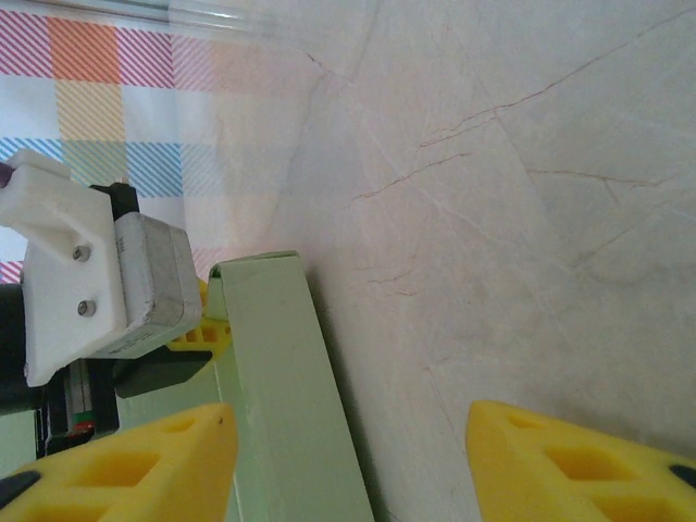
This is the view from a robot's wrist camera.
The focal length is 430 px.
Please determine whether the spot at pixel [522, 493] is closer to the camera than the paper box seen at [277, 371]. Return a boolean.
True
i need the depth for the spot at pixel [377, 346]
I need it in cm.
15.9 centimetres.
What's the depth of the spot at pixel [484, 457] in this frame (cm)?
8.3 centimetres.
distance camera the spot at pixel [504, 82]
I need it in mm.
97 millimetres.
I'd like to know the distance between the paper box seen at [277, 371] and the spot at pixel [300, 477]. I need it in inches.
1.7 inches.
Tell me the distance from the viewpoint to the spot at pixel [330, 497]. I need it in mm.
165 millimetres.
